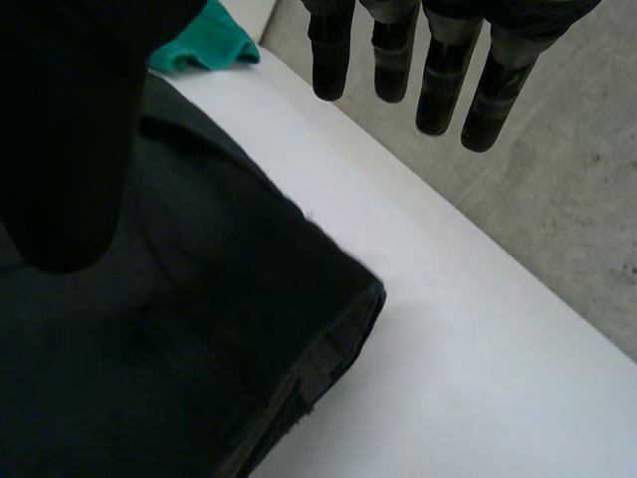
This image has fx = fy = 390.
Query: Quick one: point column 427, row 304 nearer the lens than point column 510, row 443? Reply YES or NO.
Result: NO
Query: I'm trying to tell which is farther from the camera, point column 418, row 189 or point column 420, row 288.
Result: point column 418, row 189
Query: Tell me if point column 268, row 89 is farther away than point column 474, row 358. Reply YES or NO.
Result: YES
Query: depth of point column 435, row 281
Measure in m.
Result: roughly 0.327 m
